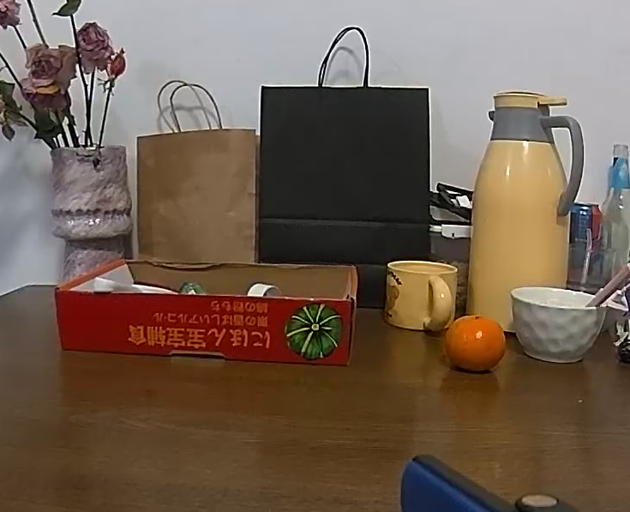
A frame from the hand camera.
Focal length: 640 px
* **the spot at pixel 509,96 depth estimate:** 32.1 in.
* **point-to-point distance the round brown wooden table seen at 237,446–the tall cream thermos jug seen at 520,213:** 20.2 in.
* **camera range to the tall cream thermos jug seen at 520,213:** 31.6 in.
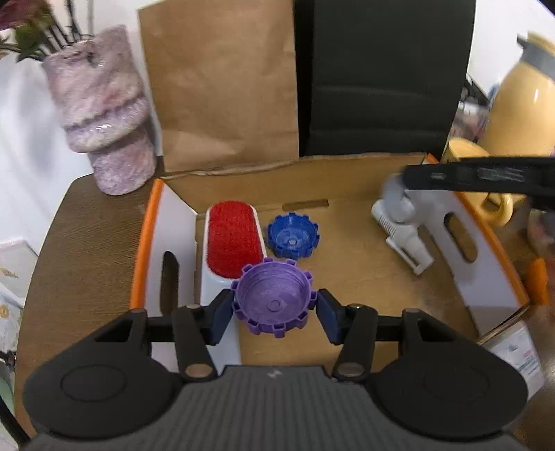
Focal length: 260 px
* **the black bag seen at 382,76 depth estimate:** 10.9 in.
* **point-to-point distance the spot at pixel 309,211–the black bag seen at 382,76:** 8.2 in.
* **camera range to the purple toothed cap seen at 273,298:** 5.9 in.
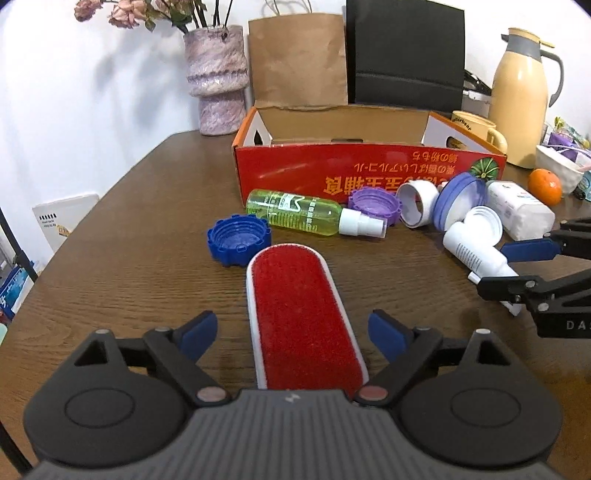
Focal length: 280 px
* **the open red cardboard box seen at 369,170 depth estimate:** 10.7 in.
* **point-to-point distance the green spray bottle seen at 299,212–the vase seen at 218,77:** 15.9 in.
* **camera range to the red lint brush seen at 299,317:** 5.8 in.
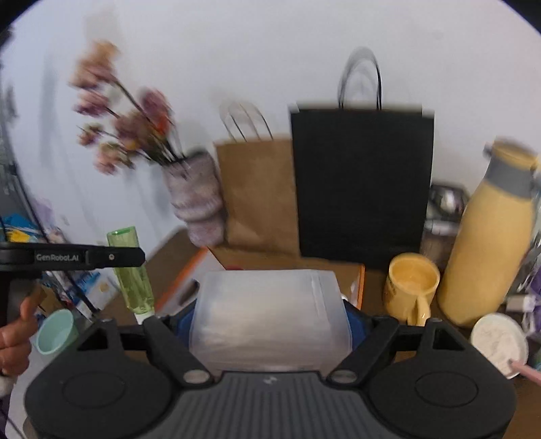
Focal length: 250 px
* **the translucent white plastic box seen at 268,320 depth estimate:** 4.2 in.
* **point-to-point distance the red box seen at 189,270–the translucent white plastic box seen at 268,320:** 16.6 in.
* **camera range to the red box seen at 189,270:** 19.4 in.
